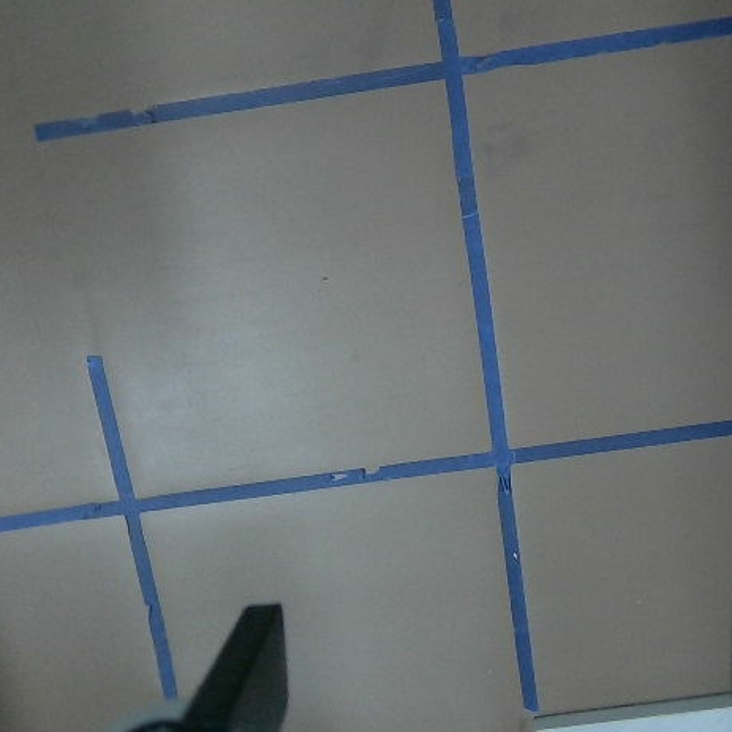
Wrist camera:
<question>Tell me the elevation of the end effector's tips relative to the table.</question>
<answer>The tips are 306 millimeters up.</answer>
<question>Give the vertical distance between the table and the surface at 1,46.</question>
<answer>Its height is 0 millimeters.</answer>
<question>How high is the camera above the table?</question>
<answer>The camera is at 451 millimeters.</answer>
